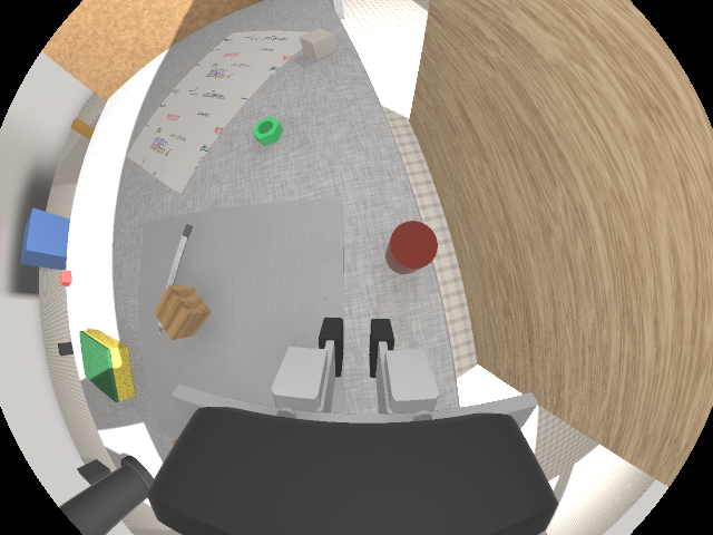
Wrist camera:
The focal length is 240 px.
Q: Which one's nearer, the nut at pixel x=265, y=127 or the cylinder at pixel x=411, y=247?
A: cylinder
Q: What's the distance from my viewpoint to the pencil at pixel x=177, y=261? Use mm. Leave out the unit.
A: 191
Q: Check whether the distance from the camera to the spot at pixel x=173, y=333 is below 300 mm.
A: Yes
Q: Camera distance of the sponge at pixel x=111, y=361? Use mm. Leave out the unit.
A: 161
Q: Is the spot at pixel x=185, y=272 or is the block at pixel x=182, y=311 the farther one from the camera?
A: spot at pixel x=185, y=272
